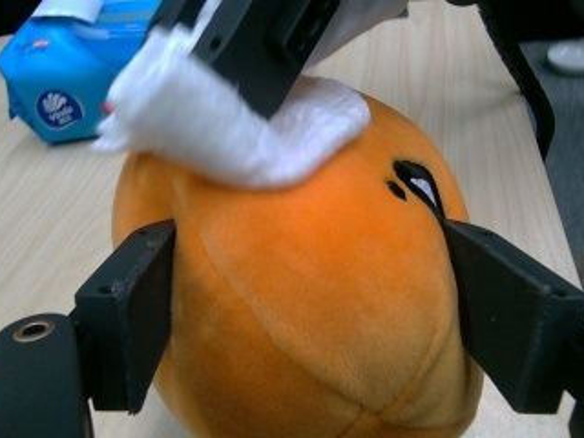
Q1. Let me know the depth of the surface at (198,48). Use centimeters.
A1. 7.4 centimeters

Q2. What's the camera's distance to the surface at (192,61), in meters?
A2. 0.071 meters

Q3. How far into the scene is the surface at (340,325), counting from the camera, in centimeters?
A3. 6.7 centimeters

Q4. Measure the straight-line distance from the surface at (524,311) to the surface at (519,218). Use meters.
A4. 0.150 meters

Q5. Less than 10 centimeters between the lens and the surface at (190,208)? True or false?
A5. True

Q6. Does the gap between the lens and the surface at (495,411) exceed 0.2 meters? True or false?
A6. False

